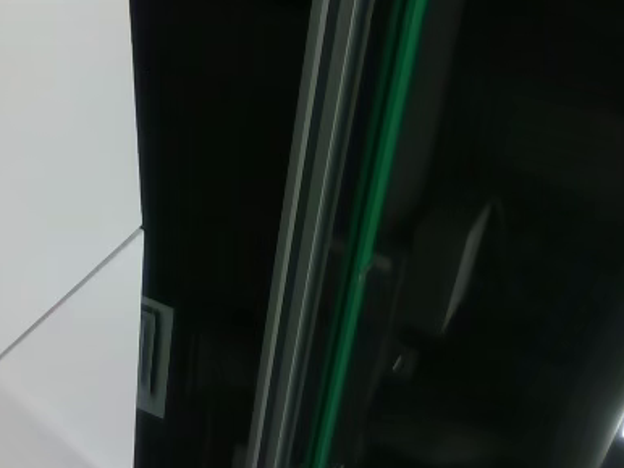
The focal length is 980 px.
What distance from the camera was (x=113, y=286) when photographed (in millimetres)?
867

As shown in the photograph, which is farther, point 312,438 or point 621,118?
point 312,438

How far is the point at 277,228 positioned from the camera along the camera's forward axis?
90.41 inches

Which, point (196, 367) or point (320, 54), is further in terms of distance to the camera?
point (196, 367)

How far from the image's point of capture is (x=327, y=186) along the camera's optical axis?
2.174 metres

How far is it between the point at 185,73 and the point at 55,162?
1.484 m

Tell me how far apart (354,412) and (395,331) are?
32.4 centimetres

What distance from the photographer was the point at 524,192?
2.138 meters

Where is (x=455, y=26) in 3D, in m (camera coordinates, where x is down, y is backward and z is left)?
(-0.421, -2.018, -0.289)

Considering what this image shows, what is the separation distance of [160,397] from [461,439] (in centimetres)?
85.1

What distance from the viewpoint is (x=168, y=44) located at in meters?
2.136

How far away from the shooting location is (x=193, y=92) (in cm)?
217.4

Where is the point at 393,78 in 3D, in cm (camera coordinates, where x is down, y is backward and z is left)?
(-32.6, -206.9, -17.0)

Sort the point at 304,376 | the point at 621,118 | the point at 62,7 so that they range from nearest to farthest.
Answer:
1. the point at 62,7
2. the point at 621,118
3. the point at 304,376

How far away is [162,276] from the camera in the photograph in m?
2.533

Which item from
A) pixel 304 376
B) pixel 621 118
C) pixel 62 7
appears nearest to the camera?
pixel 62 7

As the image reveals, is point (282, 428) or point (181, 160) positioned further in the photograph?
point (282, 428)

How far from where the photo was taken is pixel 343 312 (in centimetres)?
242.6

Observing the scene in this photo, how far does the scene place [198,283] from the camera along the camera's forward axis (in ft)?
8.168

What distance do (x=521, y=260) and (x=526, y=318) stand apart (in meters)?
0.158

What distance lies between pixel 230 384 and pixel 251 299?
33.8 centimetres

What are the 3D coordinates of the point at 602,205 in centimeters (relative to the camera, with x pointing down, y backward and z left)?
(-5.9, -208.9, -60.8)

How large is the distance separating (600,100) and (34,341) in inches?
58.99
